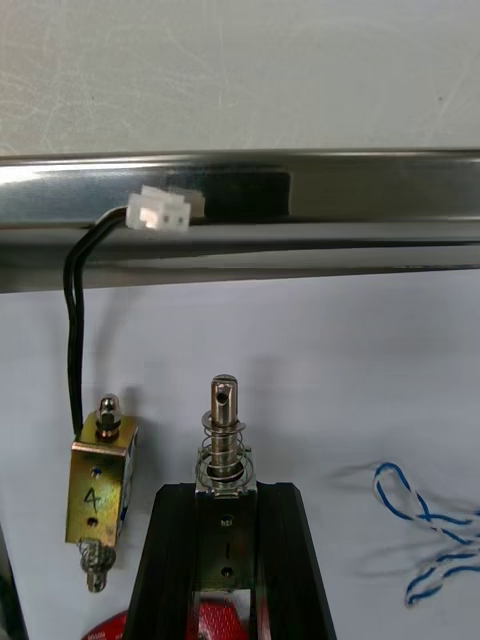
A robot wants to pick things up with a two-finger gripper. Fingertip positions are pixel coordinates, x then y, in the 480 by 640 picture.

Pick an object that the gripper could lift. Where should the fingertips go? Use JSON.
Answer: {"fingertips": [[40, 446], [176, 463]]}

